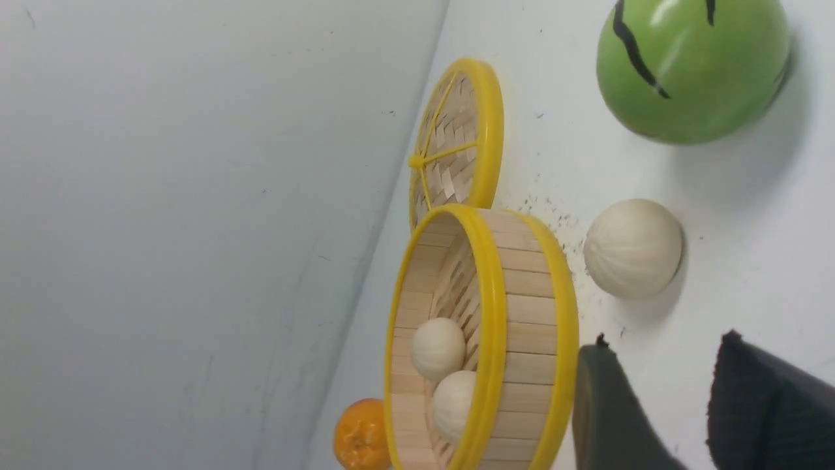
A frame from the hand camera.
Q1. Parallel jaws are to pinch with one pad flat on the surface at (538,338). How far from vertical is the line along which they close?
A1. about 89 deg

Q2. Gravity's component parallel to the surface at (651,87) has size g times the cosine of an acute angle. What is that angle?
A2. about 51 deg

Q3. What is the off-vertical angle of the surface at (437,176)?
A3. about 82 deg

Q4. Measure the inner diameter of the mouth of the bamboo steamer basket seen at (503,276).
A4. about 0.22m

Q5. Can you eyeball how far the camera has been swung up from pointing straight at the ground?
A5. about 72 deg

